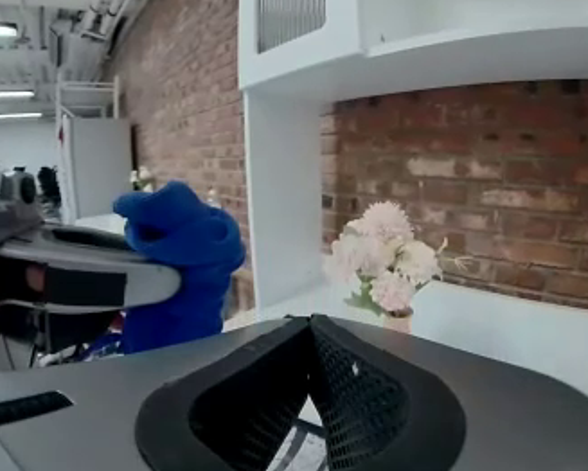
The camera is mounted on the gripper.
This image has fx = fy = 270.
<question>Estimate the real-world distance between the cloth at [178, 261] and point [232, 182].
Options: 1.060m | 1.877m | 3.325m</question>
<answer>1.060m</answer>
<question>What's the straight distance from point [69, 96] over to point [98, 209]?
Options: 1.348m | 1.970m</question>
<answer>1.348m</answer>
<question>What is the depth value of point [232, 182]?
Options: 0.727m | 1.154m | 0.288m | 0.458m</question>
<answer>1.154m</answer>
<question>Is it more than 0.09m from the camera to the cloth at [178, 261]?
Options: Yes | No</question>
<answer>Yes</answer>
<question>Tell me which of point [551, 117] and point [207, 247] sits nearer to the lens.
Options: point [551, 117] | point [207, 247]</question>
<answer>point [207, 247]</answer>
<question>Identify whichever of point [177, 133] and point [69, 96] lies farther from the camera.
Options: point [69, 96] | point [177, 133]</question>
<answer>point [69, 96]</answer>
